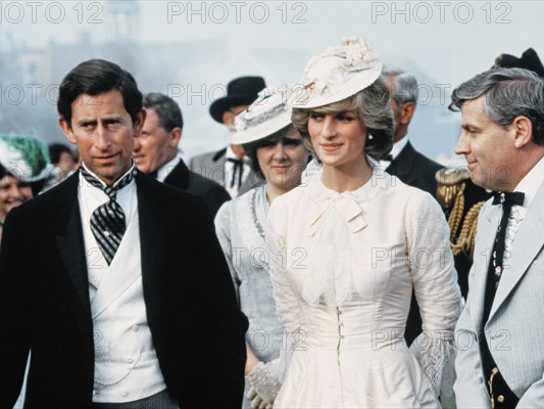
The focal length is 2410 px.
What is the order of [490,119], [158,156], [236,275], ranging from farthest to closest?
[158,156], [236,275], [490,119]

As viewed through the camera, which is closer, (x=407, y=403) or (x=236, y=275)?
(x=407, y=403)

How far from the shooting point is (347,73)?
9258 millimetres

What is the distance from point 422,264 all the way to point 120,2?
9591mm

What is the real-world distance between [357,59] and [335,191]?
0.53 metres

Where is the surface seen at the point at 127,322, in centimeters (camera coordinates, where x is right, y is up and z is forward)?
(-52, -42, 855)

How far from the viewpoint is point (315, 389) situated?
8.86 metres

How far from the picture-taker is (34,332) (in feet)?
28.5

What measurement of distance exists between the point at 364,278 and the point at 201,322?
0.63 meters

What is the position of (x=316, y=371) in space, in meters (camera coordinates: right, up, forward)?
(0.17, -0.62, 8.91)

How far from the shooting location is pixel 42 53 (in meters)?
20.2

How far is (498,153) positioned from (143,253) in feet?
4.38

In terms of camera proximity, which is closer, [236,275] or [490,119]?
[490,119]

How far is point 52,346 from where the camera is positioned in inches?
339

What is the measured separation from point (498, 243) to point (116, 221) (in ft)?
4.55

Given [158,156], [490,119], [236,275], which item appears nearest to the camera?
[490,119]

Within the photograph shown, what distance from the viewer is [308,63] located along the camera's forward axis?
9.55 meters

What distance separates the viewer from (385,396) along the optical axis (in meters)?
8.71

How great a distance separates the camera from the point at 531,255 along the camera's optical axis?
8009 mm

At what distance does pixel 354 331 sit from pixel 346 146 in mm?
698

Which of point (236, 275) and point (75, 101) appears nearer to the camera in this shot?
point (75, 101)

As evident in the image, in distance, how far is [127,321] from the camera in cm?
856

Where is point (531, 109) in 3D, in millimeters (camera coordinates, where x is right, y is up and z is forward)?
(904, 329, 8392)
